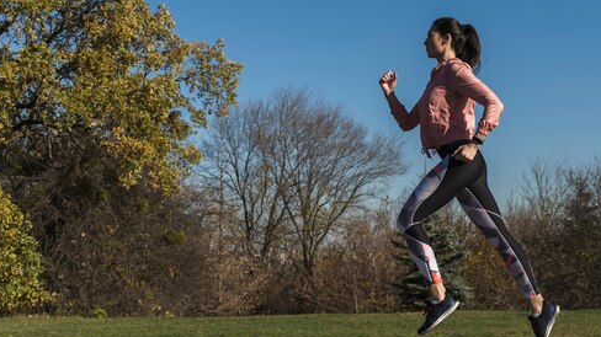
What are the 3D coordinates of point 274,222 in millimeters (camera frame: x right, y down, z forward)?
(-1236, 2506, 32368)

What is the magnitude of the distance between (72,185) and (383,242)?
11.0 m

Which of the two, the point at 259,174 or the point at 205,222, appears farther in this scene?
the point at 259,174

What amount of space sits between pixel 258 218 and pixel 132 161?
51.6 feet

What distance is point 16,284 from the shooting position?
1720 centimetres

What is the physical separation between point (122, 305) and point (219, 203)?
1176 cm

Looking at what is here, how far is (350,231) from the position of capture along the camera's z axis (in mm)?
26516

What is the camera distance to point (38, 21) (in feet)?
57.9

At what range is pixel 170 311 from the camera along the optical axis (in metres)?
21.1

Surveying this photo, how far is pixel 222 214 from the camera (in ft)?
94.6

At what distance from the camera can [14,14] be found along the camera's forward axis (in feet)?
55.9

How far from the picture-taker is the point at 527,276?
388cm

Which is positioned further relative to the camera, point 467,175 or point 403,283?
point 403,283

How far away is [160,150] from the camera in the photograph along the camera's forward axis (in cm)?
1821

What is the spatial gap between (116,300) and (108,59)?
23.3 feet

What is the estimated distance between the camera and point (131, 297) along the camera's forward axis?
20.2m

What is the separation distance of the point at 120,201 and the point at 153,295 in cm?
302

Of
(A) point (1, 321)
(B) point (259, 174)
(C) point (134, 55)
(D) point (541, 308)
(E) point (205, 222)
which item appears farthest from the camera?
(B) point (259, 174)

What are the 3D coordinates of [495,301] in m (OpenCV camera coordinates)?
(5.95, 4.07, 20.99)

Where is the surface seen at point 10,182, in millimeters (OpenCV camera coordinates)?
(-8159, 400, 19585)

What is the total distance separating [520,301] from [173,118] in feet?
38.4

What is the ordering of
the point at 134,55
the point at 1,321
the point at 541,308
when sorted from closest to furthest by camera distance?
1. the point at 541,308
2. the point at 1,321
3. the point at 134,55
